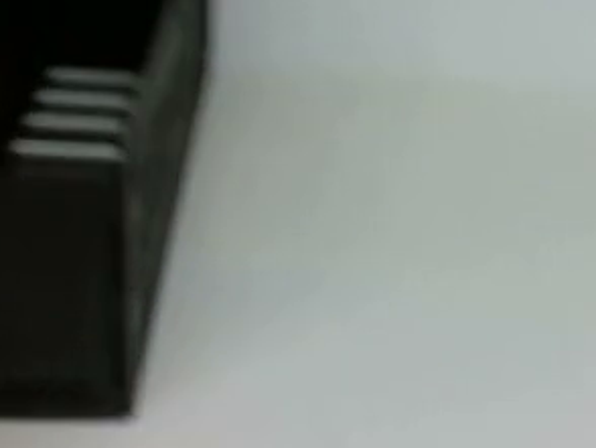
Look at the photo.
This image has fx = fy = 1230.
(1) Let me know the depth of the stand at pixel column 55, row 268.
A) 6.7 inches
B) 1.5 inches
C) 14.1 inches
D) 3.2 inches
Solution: C
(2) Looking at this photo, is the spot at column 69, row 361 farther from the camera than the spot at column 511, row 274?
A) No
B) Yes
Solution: A
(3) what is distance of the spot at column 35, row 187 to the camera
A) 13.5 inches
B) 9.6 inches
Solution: A
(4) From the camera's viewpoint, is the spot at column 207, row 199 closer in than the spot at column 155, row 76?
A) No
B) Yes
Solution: A
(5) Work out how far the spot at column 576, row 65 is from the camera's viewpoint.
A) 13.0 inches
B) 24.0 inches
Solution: B
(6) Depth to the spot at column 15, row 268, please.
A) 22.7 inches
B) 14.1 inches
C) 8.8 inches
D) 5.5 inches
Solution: B
